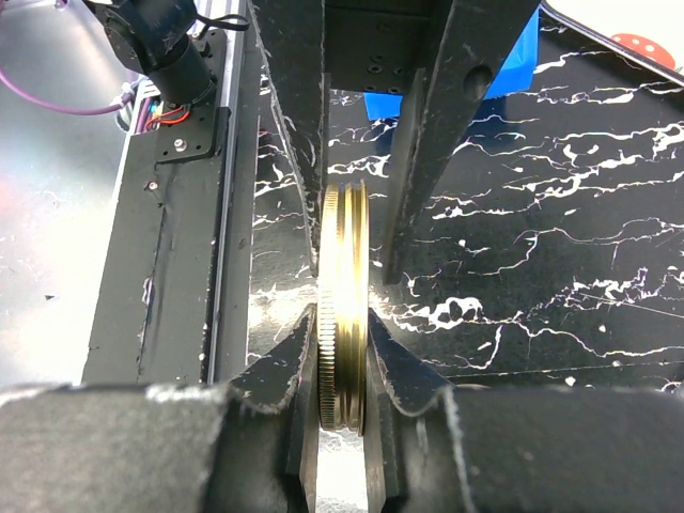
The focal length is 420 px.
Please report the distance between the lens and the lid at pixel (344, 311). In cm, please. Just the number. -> 10.7
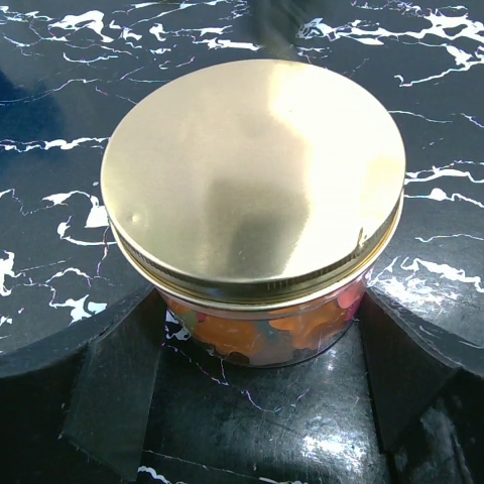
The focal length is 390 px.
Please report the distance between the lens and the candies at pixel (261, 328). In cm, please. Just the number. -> 10.6
